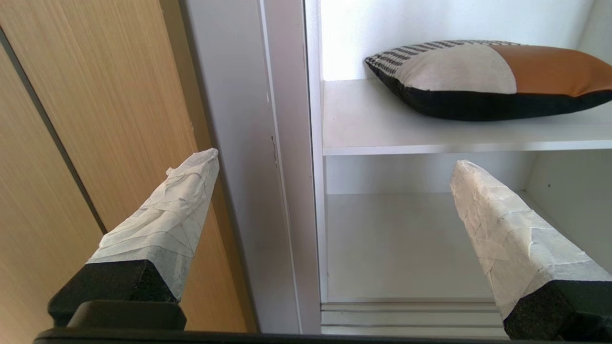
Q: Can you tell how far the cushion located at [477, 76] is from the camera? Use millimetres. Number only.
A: 558
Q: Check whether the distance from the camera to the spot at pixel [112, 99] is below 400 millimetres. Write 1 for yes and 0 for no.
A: 1
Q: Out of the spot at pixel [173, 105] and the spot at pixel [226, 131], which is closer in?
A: spot at pixel [173, 105]
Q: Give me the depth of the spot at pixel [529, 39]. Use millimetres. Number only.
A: 849
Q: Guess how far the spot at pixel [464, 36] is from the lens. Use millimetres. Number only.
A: 850
